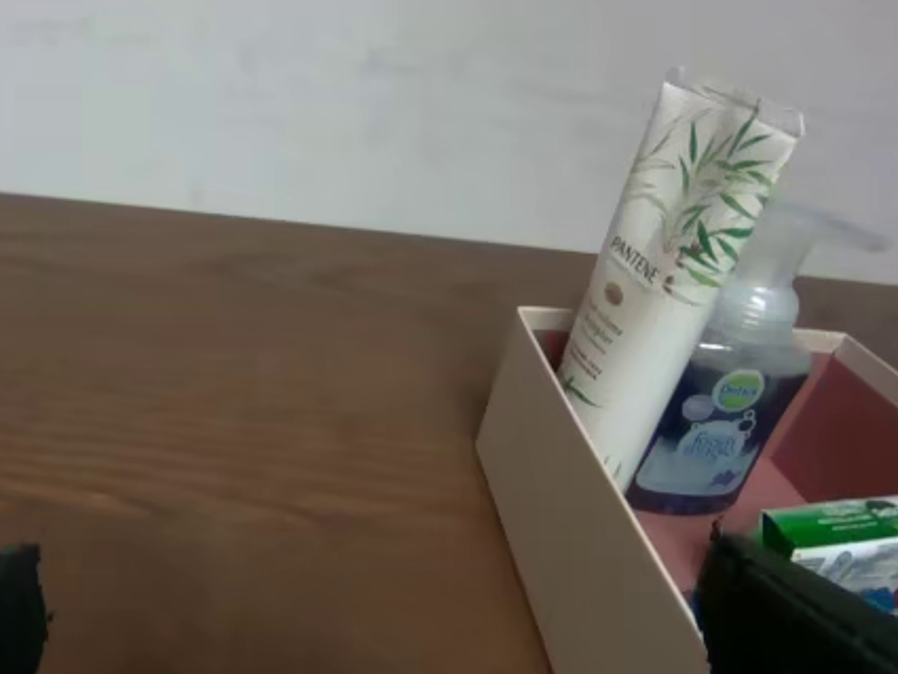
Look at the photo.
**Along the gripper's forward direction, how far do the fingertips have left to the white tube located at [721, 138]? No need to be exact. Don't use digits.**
Eighteen centimetres.

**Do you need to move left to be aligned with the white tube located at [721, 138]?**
Nope.

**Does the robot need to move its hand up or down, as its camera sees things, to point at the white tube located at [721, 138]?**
Up.

